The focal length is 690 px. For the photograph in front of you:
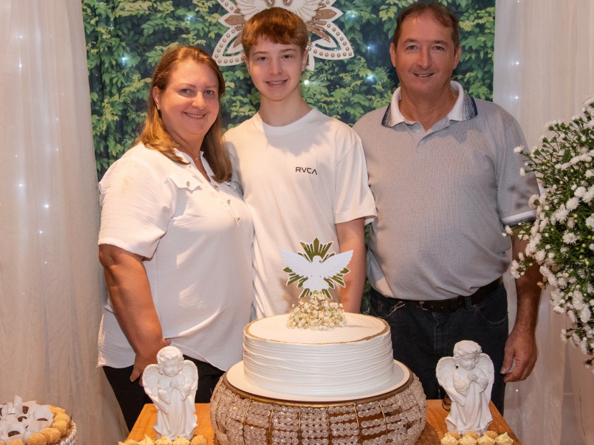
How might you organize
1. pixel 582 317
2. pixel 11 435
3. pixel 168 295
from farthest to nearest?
pixel 168 295
pixel 11 435
pixel 582 317

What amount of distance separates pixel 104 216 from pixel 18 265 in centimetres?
83

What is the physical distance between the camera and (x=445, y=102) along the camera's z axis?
8.49ft

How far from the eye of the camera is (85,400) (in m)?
3.06

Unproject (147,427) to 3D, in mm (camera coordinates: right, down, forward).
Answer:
(-379, 520, 1767)

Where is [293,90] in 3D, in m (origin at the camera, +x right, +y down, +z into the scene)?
(-0.01, -0.48, 2.51)

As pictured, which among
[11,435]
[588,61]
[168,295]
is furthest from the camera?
[588,61]

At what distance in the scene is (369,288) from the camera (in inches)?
124

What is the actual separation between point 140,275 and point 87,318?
104 cm

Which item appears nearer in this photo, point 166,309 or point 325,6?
point 166,309

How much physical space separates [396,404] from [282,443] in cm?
27

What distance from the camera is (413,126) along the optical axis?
2.56 metres

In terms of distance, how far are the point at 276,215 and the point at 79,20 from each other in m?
1.37

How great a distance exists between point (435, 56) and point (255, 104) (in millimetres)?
984

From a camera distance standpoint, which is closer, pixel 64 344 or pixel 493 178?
pixel 493 178

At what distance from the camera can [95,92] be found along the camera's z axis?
317 cm

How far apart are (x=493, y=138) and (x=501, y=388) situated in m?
0.90

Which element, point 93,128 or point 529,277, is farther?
point 93,128

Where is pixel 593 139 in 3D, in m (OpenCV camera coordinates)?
(0.63, -0.18, 1.47)

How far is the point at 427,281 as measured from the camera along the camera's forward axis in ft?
8.08

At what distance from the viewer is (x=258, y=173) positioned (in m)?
2.48

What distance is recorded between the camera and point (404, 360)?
2.55m

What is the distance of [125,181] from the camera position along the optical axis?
2.16 m
